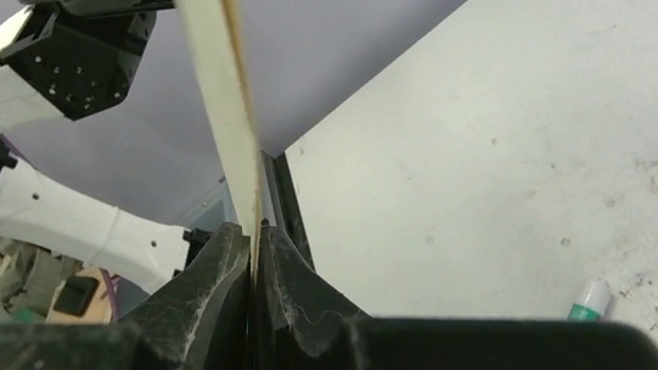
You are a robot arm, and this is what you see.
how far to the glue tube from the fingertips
About 34.8 cm
